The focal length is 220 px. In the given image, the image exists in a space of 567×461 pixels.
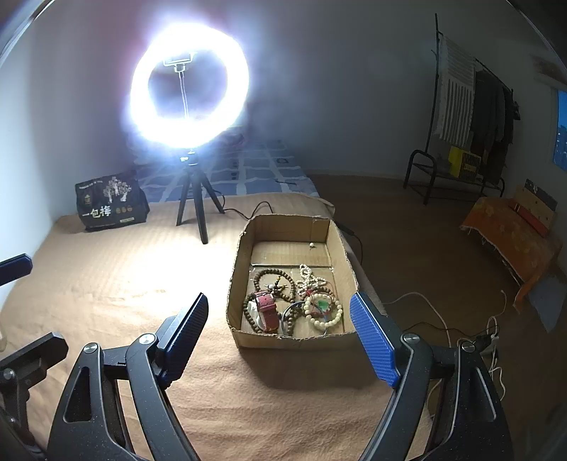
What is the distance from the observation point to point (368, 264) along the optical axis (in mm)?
910

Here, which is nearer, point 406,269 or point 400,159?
point 406,269

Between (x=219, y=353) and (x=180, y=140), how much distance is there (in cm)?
40.7

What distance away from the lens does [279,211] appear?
587 millimetres

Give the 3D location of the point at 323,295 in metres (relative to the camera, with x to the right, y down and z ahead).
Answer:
(0.070, 0.094, 0.329)

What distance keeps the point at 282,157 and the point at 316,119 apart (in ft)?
2.213

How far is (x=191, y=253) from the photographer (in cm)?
44.5

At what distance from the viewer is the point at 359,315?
99 millimetres

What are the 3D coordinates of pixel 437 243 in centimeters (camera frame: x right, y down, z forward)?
(93.4, 4.3, 104.4)

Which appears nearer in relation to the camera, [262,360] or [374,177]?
[262,360]

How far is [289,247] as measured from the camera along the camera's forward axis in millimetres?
452

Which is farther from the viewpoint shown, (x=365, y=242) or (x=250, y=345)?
(x=365, y=242)

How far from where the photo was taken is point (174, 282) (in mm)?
373

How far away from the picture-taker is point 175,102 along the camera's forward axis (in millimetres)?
353

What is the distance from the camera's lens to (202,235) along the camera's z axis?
0.479 meters

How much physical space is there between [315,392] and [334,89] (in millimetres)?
1776

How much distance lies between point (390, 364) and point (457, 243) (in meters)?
1.465
